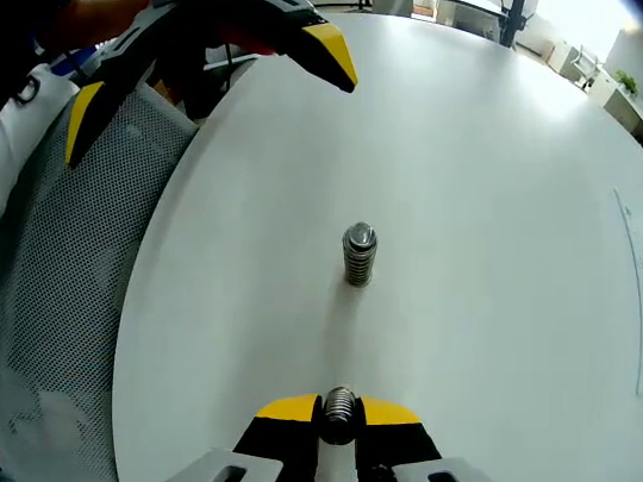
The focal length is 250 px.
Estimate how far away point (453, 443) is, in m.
0.13
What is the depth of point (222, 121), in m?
0.22
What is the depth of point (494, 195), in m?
0.17
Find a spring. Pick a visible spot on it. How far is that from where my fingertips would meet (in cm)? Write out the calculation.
Where the fingertips would meet: at (339, 393), depth ≈ 12.5 cm
Spring: at (359, 252), depth ≈ 11.0 cm
Ahead = object depth − fingertip depth = 11.0 − 12.5 = -1.5 cm
Right of the fingertips ≈ 0.8 cm
Down from the fingertips ≈ -7.3 cm
Total distance = √(ahead² + right² + down²) = √((-1.5)² + 0.8² + (-7.3)²) = 7.5 cm
